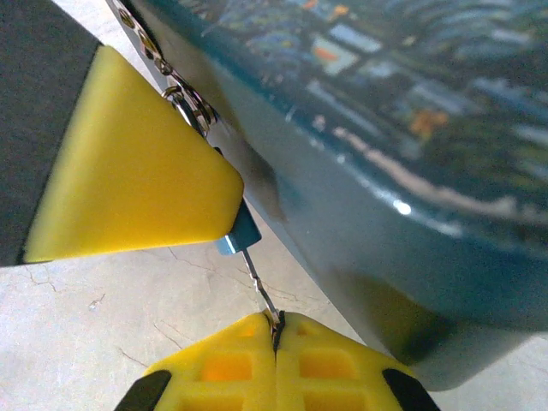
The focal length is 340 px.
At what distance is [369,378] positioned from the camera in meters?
0.061

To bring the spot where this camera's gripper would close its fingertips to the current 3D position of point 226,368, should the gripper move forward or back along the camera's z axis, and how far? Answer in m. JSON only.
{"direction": "back", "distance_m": 0.019}

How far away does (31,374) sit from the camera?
6.91 inches

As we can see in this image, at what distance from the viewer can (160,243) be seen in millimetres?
61

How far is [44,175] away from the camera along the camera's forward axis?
1.88 inches

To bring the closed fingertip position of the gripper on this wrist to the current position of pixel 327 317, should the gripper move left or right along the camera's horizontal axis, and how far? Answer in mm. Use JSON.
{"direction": "right", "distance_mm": 20}

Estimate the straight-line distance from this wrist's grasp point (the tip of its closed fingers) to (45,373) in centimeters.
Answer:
15.0

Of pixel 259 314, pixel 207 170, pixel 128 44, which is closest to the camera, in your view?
pixel 207 170

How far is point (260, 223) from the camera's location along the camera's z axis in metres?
0.153

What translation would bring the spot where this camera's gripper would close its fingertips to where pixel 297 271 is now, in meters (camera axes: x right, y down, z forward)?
(0.010, -0.009, 0.043)

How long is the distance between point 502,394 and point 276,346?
0.233 feet

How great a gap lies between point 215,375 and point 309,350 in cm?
2.2

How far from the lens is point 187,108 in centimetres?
8.3

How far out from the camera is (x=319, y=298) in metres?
0.127

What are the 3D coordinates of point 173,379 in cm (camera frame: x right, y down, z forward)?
(-1.8, 3.2, 6.2)

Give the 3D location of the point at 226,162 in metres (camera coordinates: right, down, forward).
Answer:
(-0.009, -0.009, 0.071)

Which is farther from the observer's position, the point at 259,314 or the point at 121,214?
the point at 259,314

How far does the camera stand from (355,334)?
11.7 cm

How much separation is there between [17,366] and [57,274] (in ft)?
0.167

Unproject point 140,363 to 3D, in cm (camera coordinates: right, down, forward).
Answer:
(-5.8, 7.0, 15.0)

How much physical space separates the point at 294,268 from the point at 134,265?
91 millimetres

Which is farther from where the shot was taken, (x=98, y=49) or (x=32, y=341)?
(x=32, y=341)

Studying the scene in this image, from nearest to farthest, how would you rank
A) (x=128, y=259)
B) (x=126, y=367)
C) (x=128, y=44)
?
(x=126, y=367) → (x=128, y=259) → (x=128, y=44)

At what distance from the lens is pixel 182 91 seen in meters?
0.083

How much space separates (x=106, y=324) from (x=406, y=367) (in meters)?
0.152

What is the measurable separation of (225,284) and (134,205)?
9.8cm

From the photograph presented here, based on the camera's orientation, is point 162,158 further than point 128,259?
No
